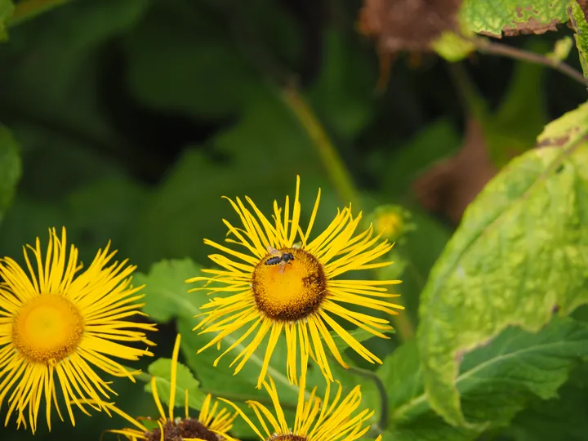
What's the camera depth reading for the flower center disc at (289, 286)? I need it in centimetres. 35cm.
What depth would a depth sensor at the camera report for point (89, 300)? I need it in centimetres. 37cm.
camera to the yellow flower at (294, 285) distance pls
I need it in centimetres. 35cm.
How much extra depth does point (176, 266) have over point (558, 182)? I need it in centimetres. 8cm.
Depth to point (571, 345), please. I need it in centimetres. 39cm.
